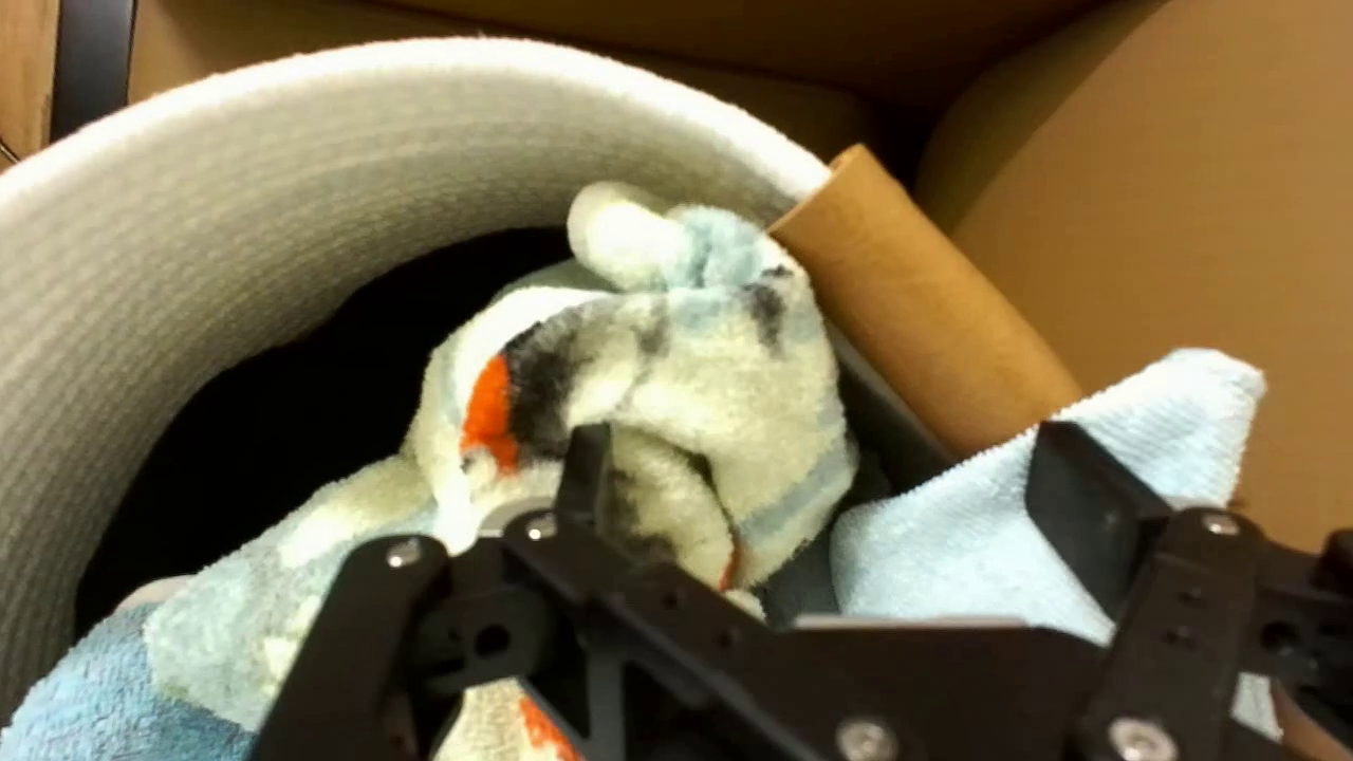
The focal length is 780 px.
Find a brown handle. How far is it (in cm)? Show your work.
Pixel: (920, 308)
Edge pixels: (808, 196), (1023, 428)
Size in the image = √((1023 − 808)² + (428 − 196)²) = 316 px
Actual size ≈ 6.3 cm
Distance from the camera = focal length × actual size / size in the image = 780 × 6.3 / 316 = 15.6 cm
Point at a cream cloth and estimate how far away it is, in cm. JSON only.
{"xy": [729, 360], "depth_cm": 15.3}
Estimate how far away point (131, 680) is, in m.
0.19
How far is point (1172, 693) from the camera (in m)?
0.07
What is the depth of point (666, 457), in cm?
16.3
